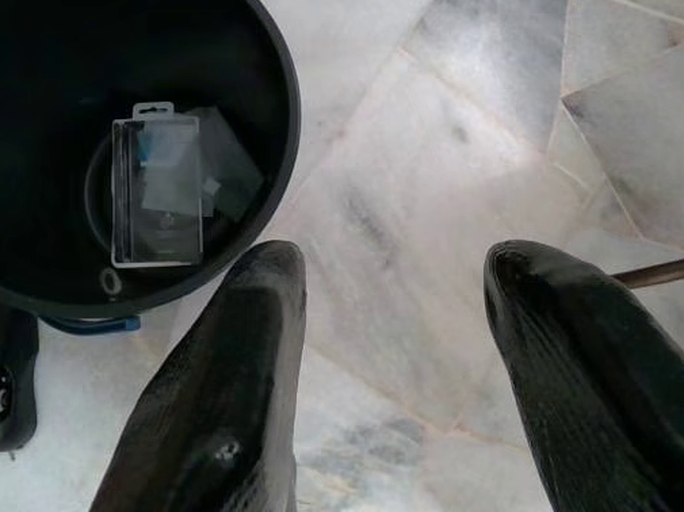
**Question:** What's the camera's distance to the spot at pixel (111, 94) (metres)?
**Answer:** 0.601 m

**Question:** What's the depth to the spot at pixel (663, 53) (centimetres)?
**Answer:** 75.2 cm

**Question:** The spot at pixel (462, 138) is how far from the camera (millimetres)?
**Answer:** 710 mm

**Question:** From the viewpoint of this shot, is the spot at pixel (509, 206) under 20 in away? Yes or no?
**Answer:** no

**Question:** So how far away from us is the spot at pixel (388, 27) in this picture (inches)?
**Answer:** 27.7 in

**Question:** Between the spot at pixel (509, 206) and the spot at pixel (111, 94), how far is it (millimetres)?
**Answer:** 501 mm

